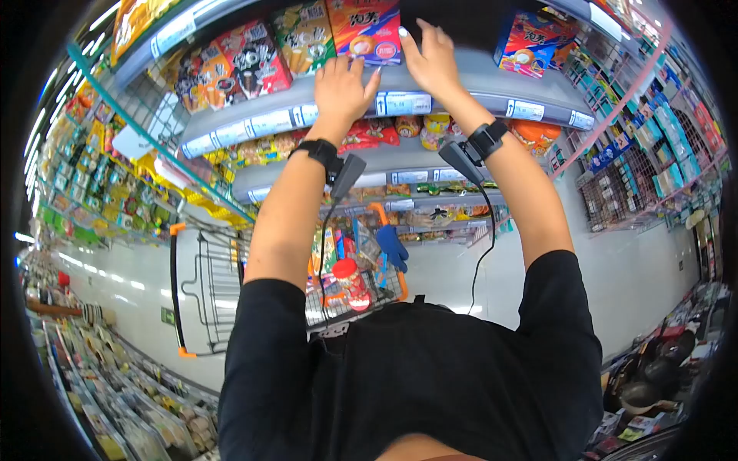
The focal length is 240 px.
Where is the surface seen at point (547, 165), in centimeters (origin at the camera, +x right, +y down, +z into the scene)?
(53.3, -20.4, 58.5)

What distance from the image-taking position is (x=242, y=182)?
0.62 m

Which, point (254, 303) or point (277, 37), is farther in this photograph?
point (277, 37)

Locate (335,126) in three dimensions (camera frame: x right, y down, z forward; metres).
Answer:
(-0.059, -0.146, 0.310)

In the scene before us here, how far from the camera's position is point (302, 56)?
33.0 centimetres

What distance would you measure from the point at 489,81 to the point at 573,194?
1.81m

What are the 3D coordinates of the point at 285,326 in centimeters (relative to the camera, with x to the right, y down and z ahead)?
(-9.0, 9.5, 20.7)

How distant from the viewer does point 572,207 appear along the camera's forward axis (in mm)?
1485

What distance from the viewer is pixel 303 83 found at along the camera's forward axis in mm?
376

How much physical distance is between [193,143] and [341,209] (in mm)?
503

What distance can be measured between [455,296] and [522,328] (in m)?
1.51

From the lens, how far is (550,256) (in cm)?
21.9

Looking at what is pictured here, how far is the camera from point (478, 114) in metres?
0.26

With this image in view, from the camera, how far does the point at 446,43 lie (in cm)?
25.5

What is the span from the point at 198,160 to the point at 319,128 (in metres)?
0.40

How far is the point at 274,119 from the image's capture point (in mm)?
359

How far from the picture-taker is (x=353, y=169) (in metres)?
0.33

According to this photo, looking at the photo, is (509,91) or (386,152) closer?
(509,91)

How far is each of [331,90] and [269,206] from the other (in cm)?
20.1

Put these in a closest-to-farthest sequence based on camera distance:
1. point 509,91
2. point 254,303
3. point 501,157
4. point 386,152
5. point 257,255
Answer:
point 254,303 < point 257,255 < point 501,157 < point 509,91 < point 386,152

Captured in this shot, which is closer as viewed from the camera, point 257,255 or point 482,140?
point 257,255

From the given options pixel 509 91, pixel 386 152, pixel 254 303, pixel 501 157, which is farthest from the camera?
pixel 386 152

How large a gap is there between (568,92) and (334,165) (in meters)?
0.58
